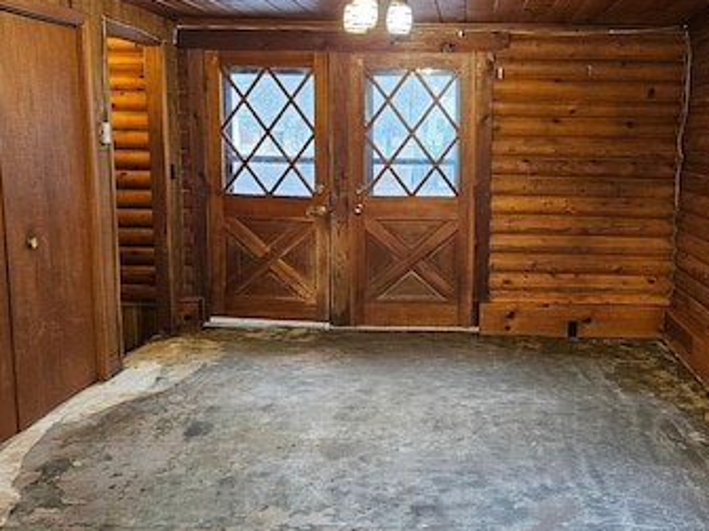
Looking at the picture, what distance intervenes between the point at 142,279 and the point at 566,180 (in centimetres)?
315

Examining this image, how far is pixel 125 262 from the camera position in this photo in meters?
5.76

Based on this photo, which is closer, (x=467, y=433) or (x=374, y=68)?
(x=467, y=433)

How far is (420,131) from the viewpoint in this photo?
5192 millimetres

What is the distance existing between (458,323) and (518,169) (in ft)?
3.85

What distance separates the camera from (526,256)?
5.20m

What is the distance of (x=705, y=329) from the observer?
4.17 m

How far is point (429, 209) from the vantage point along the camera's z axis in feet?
17.3

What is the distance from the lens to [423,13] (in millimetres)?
4622

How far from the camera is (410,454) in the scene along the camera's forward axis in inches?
130

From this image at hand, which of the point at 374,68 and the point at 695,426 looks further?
the point at 374,68

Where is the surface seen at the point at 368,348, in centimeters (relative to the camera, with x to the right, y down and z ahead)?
(10, 54, 496)

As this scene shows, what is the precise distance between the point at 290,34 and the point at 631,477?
11.7 feet

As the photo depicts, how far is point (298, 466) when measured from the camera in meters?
3.21

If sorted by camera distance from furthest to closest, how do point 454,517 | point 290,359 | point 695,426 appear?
point 290,359 > point 695,426 > point 454,517

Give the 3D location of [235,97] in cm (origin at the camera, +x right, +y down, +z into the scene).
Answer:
(-81, -116, 532)

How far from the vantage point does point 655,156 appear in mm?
4948

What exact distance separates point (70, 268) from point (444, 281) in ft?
8.07

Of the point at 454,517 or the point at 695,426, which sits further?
the point at 695,426

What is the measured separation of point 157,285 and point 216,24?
181cm

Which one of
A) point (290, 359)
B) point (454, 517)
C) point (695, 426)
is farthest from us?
point (290, 359)

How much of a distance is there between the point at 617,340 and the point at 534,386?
1.21 metres

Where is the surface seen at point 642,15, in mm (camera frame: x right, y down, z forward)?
(1768, -1537, 4462)
